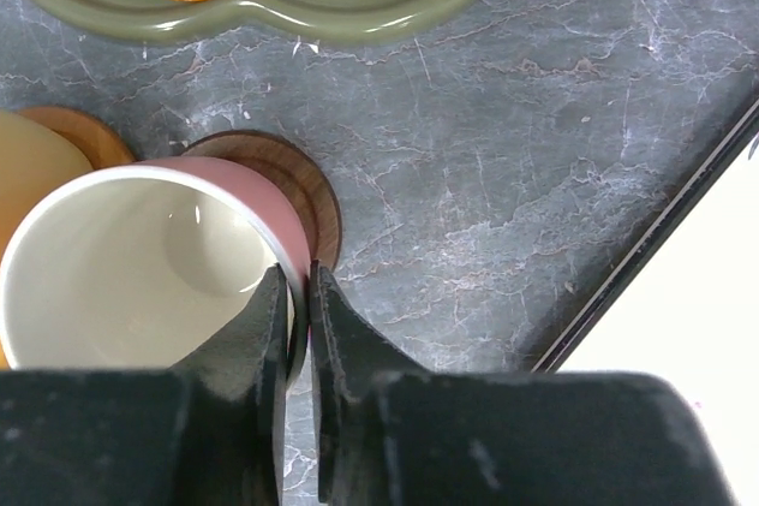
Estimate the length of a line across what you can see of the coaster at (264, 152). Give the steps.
Actual span ≈ 7.1 cm
Opposite edges: (218, 133), (342, 232)
Apparent span = sqrt((342 - 218)^2 + (232 - 133)^2) = 159 px
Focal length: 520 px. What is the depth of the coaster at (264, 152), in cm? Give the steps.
Distance = focal length * actual span / apparent span = 520 * 7.1 / 159 = 23.2 cm
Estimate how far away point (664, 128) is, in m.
0.22
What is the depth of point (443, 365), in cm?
24.3
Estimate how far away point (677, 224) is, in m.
0.21
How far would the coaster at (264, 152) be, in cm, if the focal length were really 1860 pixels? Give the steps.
Distance = focal length * actual span / apparent span = 1860 * 7.1 / 159 = 83.1 cm
